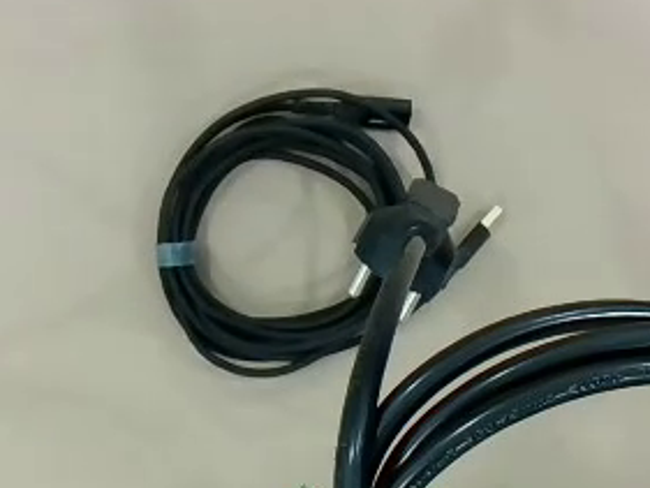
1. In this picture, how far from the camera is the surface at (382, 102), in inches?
approximately 15.5 inches
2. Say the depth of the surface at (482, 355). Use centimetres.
approximately 14.7 centimetres
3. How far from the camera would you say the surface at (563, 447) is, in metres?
approximately 0.418 metres
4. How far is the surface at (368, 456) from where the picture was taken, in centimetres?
approximately 14.3 centimetres
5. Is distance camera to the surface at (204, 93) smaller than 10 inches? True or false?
false
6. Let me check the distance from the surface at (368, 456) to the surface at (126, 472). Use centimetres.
approximately 28.9 centimetres
